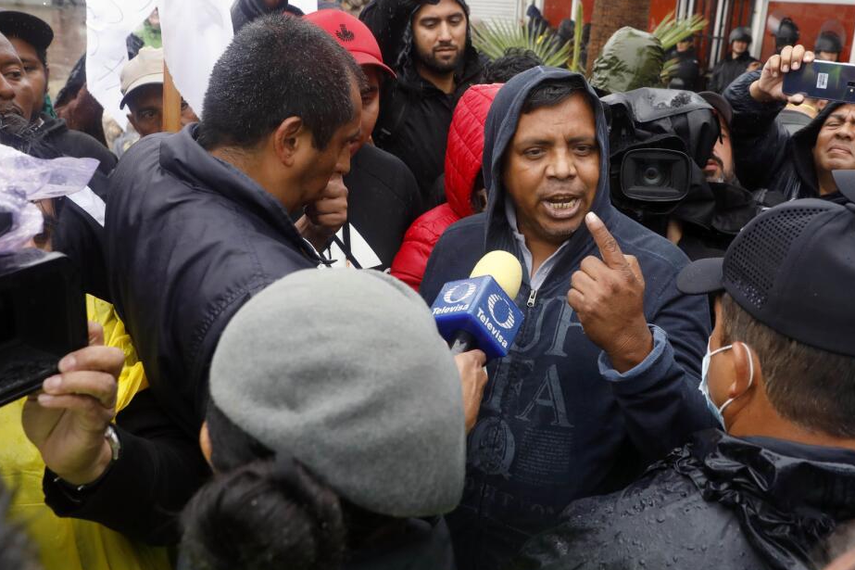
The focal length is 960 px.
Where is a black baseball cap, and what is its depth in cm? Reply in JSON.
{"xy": [818, 279], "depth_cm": 98.8}
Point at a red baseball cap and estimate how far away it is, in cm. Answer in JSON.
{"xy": [350, 35], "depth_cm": 187.1}
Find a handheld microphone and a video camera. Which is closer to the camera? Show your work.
Handheld microphone: pixel (482, 307), depth ≈ 104.9 cm
Video camera: pixel (659, 150), depth ≈ 169.6 cm
Compare the depths: 104.9 < 169.6
Answer: handheld microphone
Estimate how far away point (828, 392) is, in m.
0.974
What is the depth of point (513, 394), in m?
1.295
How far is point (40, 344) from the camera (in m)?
0.875
